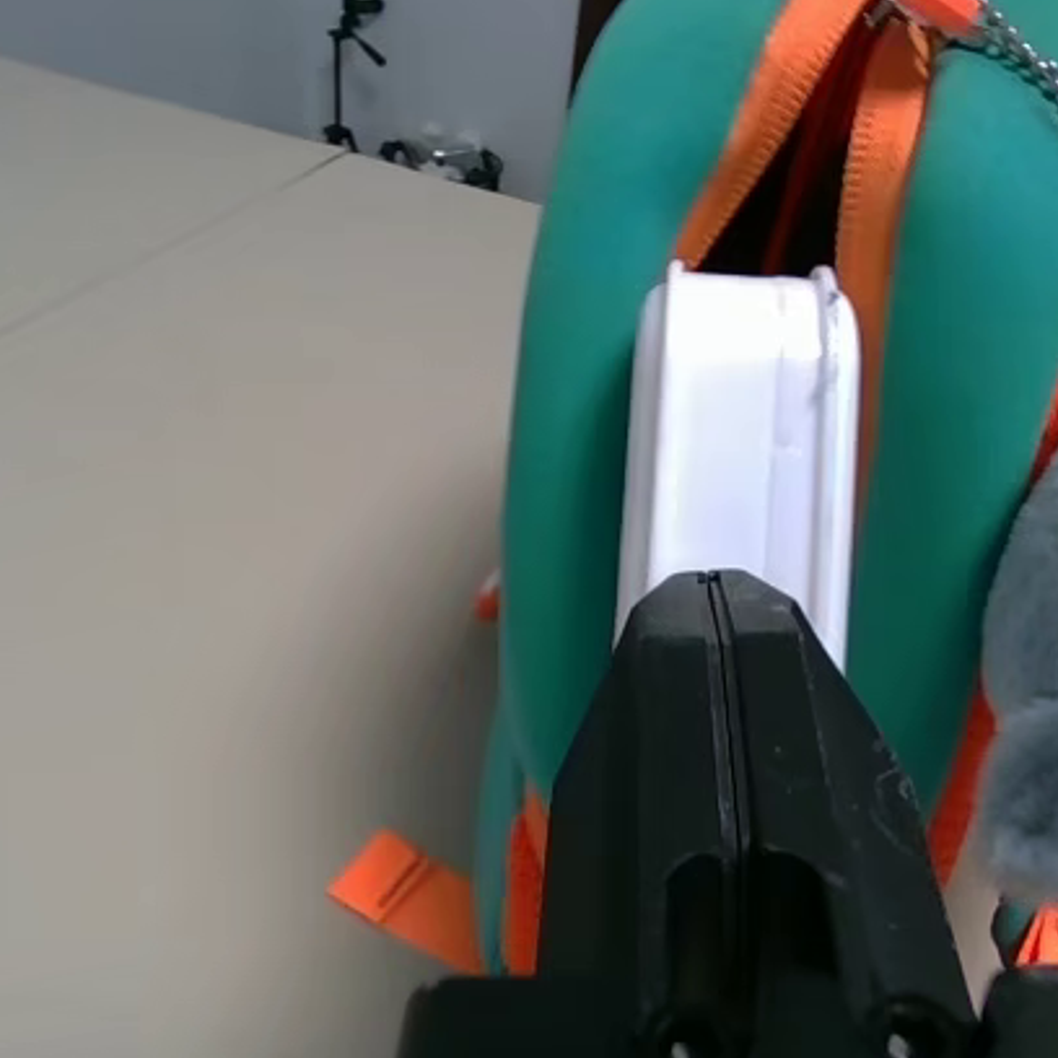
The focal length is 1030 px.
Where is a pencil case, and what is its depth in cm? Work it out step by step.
Pixel: (745, 439)
Opposite edges: (628, 451), (853, 466)
Apparent size = sqrt((853 - 628)^2 + (466 - 451)^2) = 225 px
Real size ≈ 2.8 cm
Depth = focal length * real size / apparent size = 1030 * 2.8 / 225 = 12.8 cm
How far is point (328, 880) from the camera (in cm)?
29.1
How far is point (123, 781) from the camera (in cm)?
30.3
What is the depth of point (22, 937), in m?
0.260
